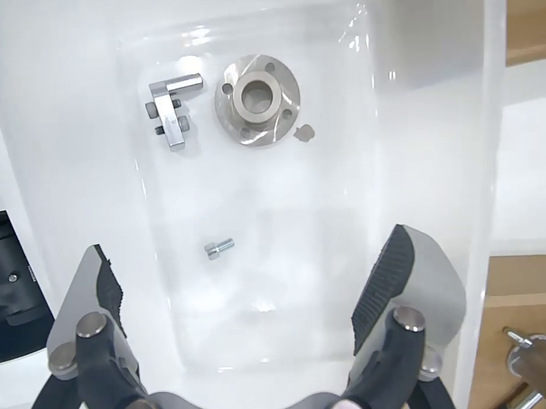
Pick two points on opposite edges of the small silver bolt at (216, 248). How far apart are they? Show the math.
Physical size ~ 2.3 cm
Opposite edges: (206, 254), (232, 241)
Apparent size = sqrt((232 - 206)**2 + (254 - 241)**2) = 29 px
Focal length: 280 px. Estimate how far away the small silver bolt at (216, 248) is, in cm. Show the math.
Distance from the camera = focal length * physical size / apparent size = 280 * 2.3 / 29 = 22.2 cm
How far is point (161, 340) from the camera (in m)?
0.246
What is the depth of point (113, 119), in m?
0.199
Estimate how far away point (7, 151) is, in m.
0.209
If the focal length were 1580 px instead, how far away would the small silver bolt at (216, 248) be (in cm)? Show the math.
Distance from the camera = focal length * physical size / apparent size = 1580 * 2.3 / 29 = 125.3 cm
